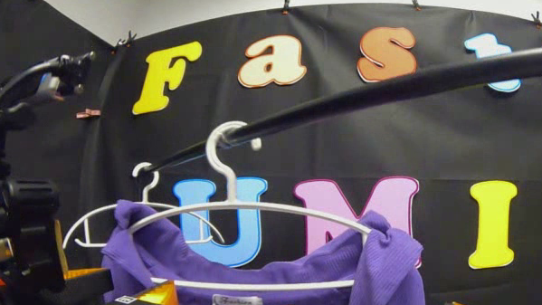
sensor-to-surface at (369, 19) distance (centimeters): 92
farthest of the black rail located at (476, 74) and the surface at (373, 169): surface at (373, 169)
depth of the surface at (476, 150) (centimeters): 67
the surface at (220, 7) distance from lens (centimeters): 143
d(the black rail located at (476, 74), the surface at (476, 150)) (centimeters): 72
direct distance the surface at (373, 169)–the surface at (369, 19) (centimeters): 64
